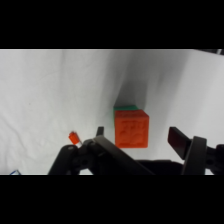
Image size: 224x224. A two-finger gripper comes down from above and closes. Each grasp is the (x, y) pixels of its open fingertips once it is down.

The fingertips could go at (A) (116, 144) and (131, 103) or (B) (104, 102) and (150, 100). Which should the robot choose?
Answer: A

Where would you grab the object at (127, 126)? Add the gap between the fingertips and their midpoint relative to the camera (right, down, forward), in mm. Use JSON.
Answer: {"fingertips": [[108, 126], [149, 126]], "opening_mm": 78, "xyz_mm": [32, 24, 230]}

